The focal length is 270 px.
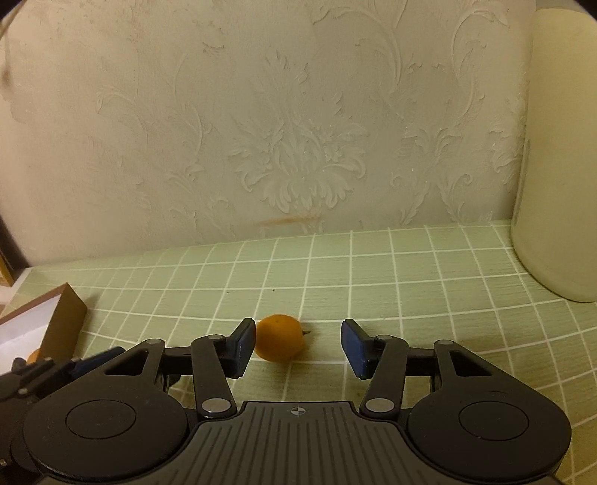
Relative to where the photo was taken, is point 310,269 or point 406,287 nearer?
point 406,287

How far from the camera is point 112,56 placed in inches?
7.51

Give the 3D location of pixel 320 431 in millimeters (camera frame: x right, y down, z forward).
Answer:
(5, 37, 50)

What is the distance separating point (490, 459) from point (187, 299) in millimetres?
257

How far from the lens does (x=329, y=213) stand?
0.29 meters

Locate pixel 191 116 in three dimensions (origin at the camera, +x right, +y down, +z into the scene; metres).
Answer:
(-0.106, -0.140, 0.238)

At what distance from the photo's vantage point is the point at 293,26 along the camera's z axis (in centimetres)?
17.4

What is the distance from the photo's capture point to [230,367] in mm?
95

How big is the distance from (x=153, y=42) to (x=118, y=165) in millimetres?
161

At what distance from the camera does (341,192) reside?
27.2 centimetres

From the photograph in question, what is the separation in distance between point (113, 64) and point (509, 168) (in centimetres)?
43.1

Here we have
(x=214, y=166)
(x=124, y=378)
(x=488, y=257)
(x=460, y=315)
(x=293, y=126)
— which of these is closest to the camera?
(x=124, y=378)

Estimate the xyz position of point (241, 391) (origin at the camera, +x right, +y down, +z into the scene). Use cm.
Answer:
(-3.8, 8.9, 16.7)

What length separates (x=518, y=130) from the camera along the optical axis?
186 mm

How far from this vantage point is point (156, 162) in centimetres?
27.7

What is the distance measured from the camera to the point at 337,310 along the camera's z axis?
0.20 m

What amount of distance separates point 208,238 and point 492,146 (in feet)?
1.11

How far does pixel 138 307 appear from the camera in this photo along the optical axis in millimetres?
255

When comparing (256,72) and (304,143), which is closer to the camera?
(256,72)

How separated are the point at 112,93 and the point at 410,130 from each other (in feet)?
1.04

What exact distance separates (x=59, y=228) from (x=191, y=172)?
347mm

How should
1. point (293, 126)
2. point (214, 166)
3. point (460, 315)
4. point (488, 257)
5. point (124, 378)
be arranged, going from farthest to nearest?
point (214, 166), point (293, 126), point (488, 257), point (460, 315), point (124, 378)

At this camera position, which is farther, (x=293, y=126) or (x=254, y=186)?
(x=254, y=186)
